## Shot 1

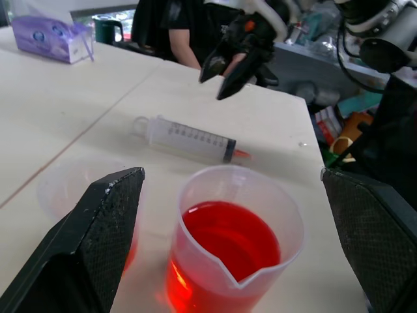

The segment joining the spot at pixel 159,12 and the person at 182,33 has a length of 203 millimeters.
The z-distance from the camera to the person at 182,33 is 1003 millimeters.
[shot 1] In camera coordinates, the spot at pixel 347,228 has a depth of 83 millimeters.
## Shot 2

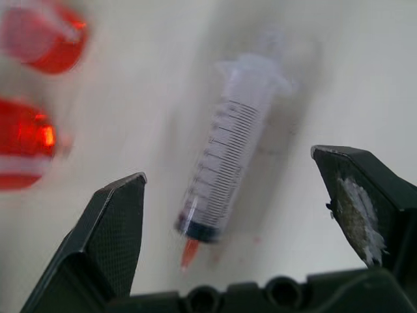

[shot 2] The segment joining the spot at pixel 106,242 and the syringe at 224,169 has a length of 99 millimeters.
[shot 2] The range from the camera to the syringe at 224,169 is 157 millimeters.
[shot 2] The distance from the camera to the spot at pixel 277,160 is 171 millimeters.
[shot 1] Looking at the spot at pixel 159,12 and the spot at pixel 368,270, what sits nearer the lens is the spot at pixel 368,270.
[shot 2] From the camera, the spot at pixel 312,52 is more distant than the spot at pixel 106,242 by 109 millimeters.
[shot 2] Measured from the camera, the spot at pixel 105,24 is 212 millimeters away.
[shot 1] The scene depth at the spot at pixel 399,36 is 294 millimeters.
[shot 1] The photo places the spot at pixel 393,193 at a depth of 70 millimeters.
